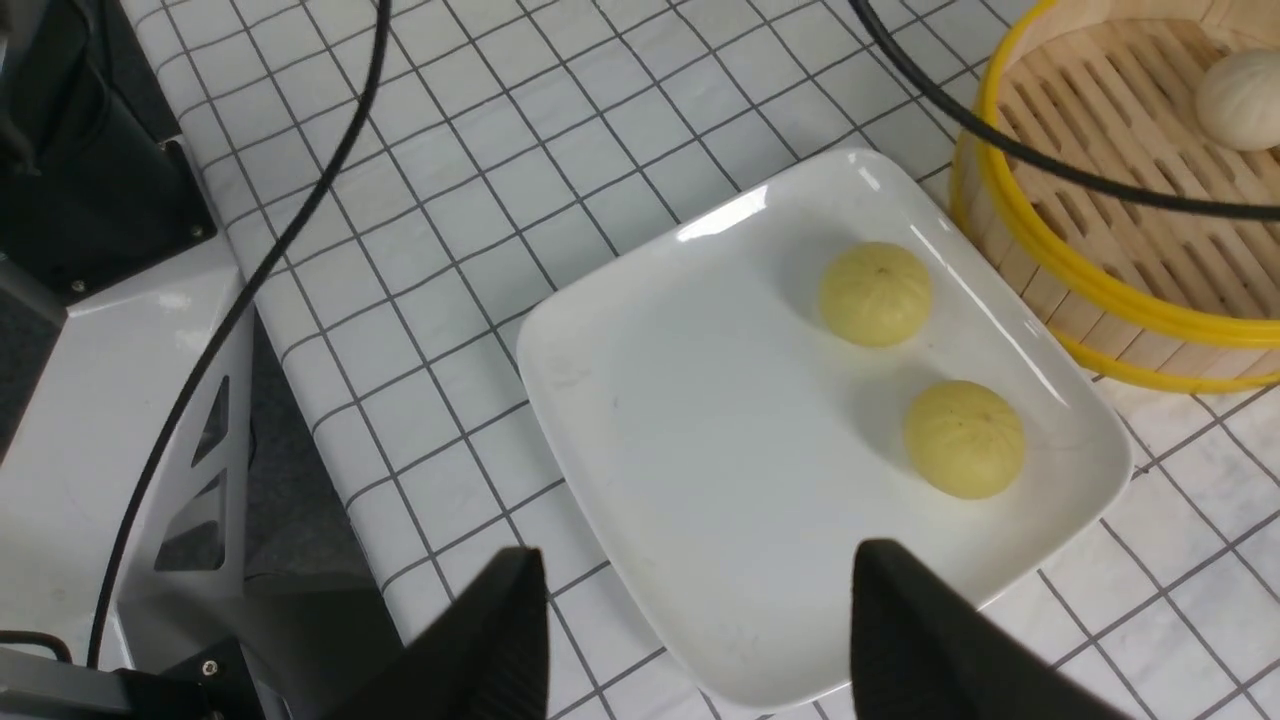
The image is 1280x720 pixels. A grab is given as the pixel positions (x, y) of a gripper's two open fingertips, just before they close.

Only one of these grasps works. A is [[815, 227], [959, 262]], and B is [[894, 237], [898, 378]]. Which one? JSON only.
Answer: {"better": "B", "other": "slips"}

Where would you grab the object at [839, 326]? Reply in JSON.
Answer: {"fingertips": [[798, 291], [948, 319]]}

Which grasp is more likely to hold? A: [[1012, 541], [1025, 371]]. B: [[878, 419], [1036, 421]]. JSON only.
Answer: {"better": "B", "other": "slips"}

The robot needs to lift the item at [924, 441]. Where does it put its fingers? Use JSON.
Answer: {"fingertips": [[883, 408], [1038, 488]]}

